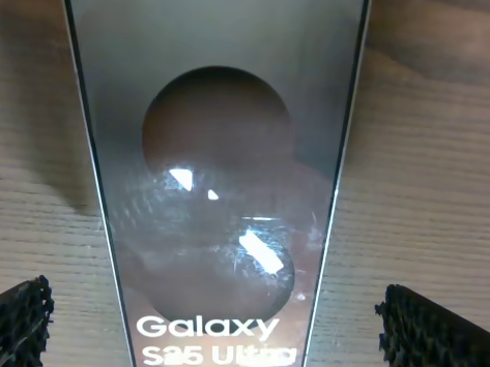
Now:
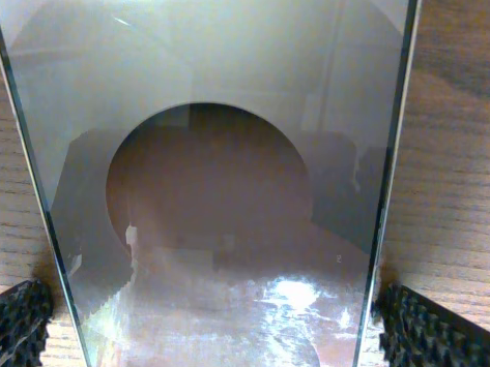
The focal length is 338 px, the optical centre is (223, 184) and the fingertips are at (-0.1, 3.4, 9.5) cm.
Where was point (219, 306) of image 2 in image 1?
[221, 224]
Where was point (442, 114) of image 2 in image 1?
[386, 81]
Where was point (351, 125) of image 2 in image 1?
[321, 82]
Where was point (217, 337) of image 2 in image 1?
[218, 249]
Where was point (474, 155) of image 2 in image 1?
[406, 112]
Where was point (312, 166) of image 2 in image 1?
[294, 116]
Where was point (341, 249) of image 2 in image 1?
[313, 179]
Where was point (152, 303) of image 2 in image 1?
[167, 225]
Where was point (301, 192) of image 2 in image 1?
[283, 137]
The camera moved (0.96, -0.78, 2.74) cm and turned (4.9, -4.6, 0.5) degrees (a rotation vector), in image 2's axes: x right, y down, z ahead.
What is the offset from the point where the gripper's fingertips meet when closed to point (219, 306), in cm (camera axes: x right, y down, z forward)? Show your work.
Match in image 1: (221, 224)
Lens distortion: small
Corrected for the turn = (221, 224) rotated by (-4.9, 4.6, -0.5) degrees = (249, 254)
Shift in y = 254 − 306 = -52 px
Pixels from centre = 254 − 184 = 70 px
Depth = (focal length × move down − pixels from centre × move ahead) / shift = (338 × (-0.78) − 70 × 2.74) / (-52) = (-263.64 − 191.8) / (-52) = -455.44 / (-52) = 8.8 cm
Right of the camera = (x − centre x) × depth / focal length = (219 − 223) × 8.8 / 338 = -0.1 cm
Down from the camera = (y − centre y) × depth / focal length = (306 − 184) × 8.8 / 338 = 3.2 cm
Offset = (right, down, depth) − fingertips = (-0.1, 3.2, 8.8) − (-0.1, 3.4, 9.5) = (0.0, -0.2, -0.7) cm
Between the fingers? yes
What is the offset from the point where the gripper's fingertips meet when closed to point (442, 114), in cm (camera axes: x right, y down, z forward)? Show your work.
Match in image 1: (386, 81)
Lens distortion: small
Corrected for the turn = (386, 81) rotated by (-4.9, 4.6, -0.5) degrees = (416, 107)
Shift in x = 416 − 442 = -26 px
Pixels from centre = 416 − 223 = 193 px
Depth = (focal length × move right − pixels from centre × move ahead) / shift = (338 × 0.96 − 193 × 2.74) / (-26) = (324.48 − 528.82) / (-26) = -204.34 / (-26) = 7.9 cm
Right of the camera = (x − centre x) × depth / focal length = (442 − 223) × 7.9 / 338 = 5.1 cm
Down from the camera = (y − centre y) × depth / focal length = (114 − 184) × 7.9 / 338 = -1.6 cm
Offset = (right, down, depth) − fingertips = (5.1, -1.6, 7.9) − (-0.1, 3.4, 9.5) = (5.2, -5.0, -1.6) cm
Between the fingers? no
